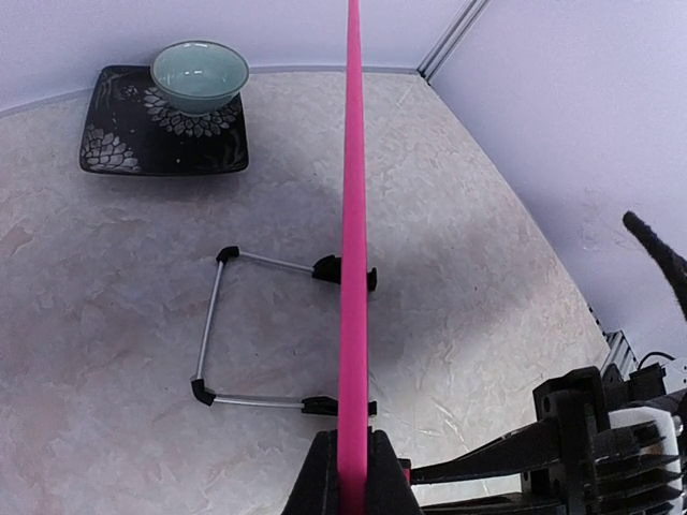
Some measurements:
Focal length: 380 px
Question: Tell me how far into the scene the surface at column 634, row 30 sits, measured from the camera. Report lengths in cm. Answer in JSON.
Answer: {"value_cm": 44.0}

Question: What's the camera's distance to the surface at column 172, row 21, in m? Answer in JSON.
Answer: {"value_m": 0.401}

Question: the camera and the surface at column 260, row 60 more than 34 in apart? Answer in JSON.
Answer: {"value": false}

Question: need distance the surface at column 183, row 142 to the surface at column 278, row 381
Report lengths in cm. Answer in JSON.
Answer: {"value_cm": 28.9}

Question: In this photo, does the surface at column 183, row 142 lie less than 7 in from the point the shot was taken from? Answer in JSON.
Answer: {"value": false}

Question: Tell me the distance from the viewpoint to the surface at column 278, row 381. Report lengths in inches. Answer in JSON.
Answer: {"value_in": 13.1}

